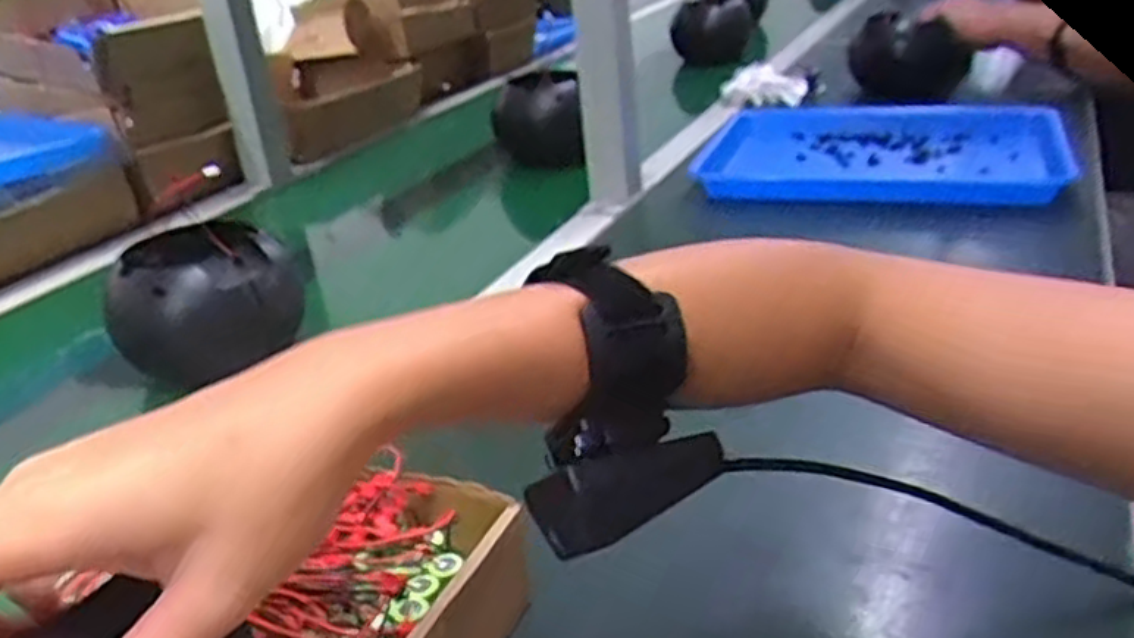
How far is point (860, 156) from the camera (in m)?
0.952
